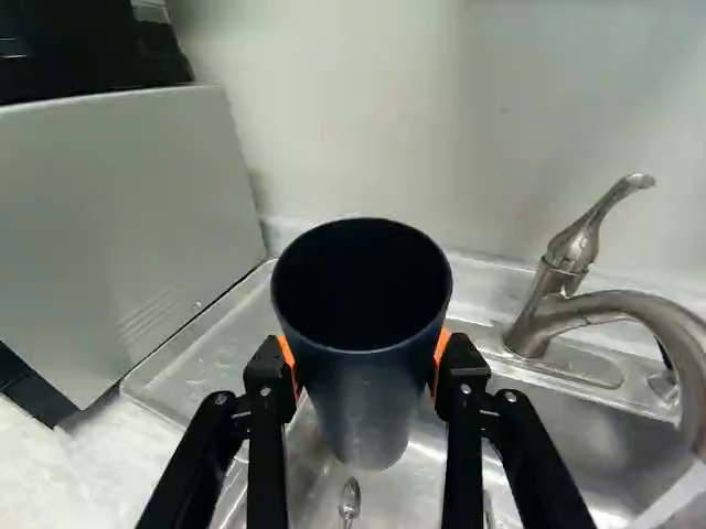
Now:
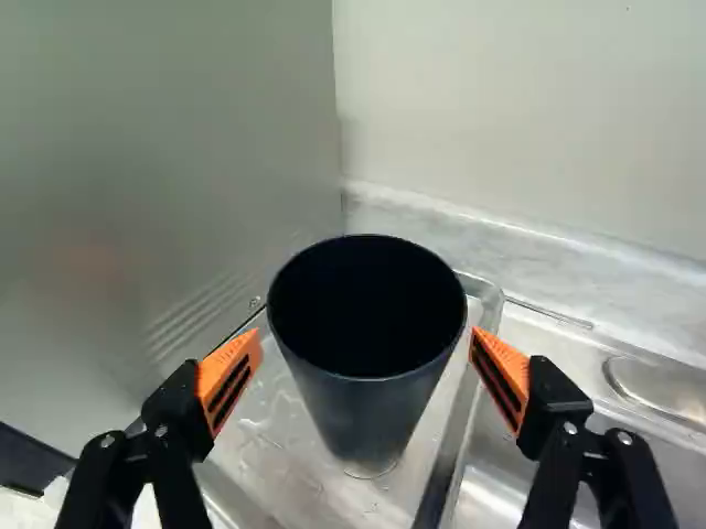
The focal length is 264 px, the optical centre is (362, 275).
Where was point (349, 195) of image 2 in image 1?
[268, 226]
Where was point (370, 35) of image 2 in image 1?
[264, 123]
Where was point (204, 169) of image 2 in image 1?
[152, 223]
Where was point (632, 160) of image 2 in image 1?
[427, 194]
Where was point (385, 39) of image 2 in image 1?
[274, 125]
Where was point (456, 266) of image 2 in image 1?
hidden
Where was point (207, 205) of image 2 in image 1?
[156, 244]
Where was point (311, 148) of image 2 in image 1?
[228, 199]
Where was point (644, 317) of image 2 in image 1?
[461, 290]
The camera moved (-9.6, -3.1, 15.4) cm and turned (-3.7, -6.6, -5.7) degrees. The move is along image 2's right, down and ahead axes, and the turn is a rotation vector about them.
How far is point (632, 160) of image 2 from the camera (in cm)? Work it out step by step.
In image 1: (427, 194)
Lens distortion: too large to triangulate
Estimated depth ≈ 24.8 cm
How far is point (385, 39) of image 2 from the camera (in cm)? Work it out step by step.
In image 1: (274, 125)
Lens distortion: small
Corrected for the turn = (274, 125) rotated by (3.7, 6.6, 5.7) degrees = (320, 100)
Shift in x = 320 - 385 = -65 px
Pixels from centre = 320 - 362 = -42 px
Depth = (focal length × move right - pixels from centre × move ahead) / shift = (264 × (-9.6) - (-42) × 15.4) / (-65) = (-2534.4 - (-646.8)) / (-65) = -1887.6 / (-65) = 29.0 cm
